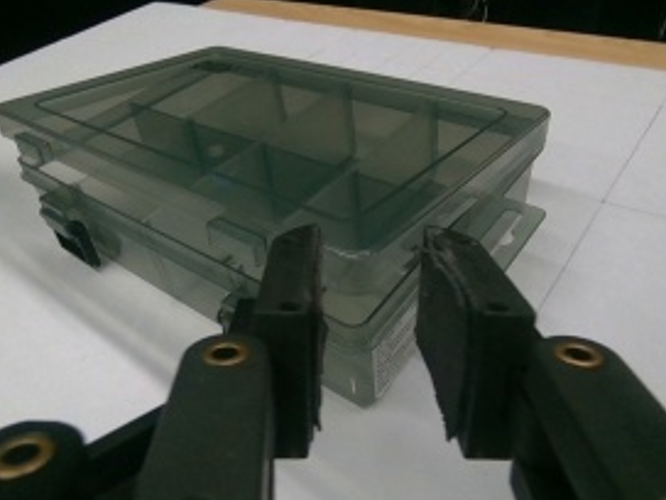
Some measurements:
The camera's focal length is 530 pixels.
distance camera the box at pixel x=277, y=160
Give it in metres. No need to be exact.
Estimated at 0.23 metres.

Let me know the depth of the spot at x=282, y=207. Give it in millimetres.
Roughly 151 millimetres from the viewpoint.

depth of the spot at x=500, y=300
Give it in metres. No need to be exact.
Roughly 0.08 metres from the viewpoint.

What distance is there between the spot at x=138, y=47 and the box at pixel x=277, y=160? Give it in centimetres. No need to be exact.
They're about 32 centimetres apart.

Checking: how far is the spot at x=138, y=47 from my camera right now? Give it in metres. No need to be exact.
Maybe 0.47 metres.

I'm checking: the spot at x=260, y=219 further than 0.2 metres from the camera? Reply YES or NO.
NO

